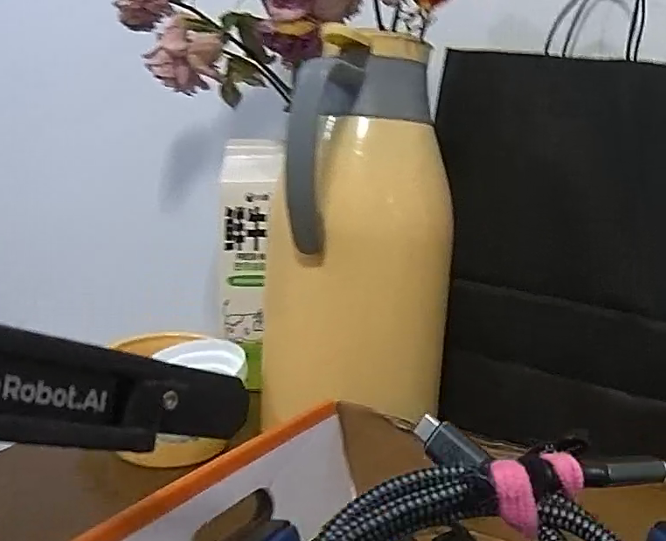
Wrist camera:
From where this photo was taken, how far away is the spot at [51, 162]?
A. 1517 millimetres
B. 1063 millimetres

B

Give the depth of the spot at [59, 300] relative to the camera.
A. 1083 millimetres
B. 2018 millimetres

A

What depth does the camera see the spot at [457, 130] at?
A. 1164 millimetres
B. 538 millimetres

B

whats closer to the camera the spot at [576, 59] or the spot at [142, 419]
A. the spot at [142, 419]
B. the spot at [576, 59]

A

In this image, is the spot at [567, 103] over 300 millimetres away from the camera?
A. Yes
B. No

A

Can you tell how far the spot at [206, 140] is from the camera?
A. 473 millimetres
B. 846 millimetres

B

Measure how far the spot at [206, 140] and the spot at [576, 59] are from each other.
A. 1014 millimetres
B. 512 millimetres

B

